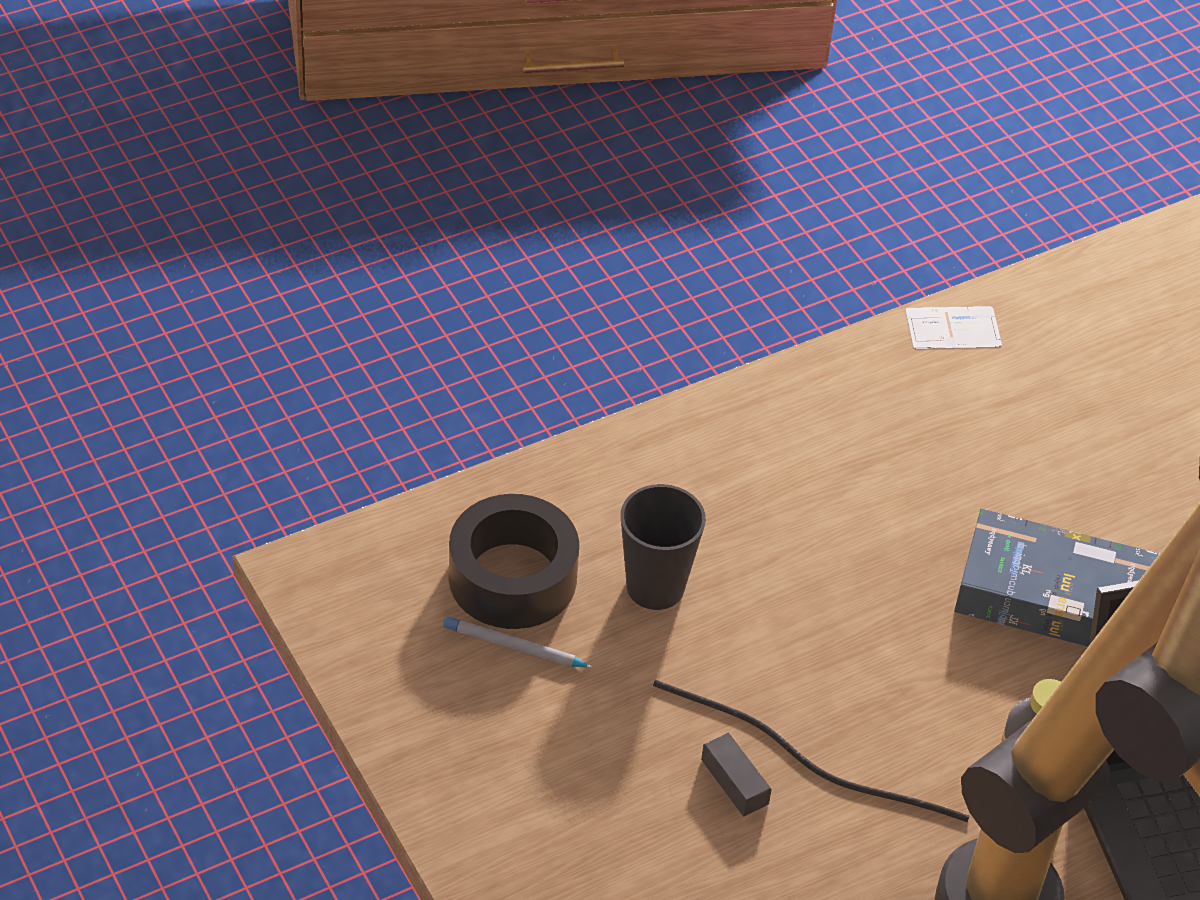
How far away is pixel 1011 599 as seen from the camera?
229.1cm

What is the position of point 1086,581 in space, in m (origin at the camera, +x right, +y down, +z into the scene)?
(0.423, 0.114, 2.306)

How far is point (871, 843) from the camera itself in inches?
85.16

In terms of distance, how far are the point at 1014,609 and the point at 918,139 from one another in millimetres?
1700

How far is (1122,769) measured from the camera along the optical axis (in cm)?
221.0

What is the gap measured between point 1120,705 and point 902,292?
202.3cm

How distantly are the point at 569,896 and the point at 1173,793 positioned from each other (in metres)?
0.51

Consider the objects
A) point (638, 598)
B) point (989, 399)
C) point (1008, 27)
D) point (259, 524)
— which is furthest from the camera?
point (1008, 27)

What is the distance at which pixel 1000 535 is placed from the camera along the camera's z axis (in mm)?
2336

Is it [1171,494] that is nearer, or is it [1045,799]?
[1045,799]

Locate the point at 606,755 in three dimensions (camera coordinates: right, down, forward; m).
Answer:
(0.005, 0.254, 2.207)

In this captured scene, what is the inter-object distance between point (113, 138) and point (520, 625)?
174.7 centimetres

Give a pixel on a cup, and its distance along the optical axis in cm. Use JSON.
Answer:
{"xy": [660, 543], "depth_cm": 232.2}

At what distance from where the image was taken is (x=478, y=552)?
2.33 meters

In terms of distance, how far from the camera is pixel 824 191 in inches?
149.81

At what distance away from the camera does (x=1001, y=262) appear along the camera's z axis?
3727mm

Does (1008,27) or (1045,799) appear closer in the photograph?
(1045,799)

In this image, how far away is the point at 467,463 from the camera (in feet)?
11.25
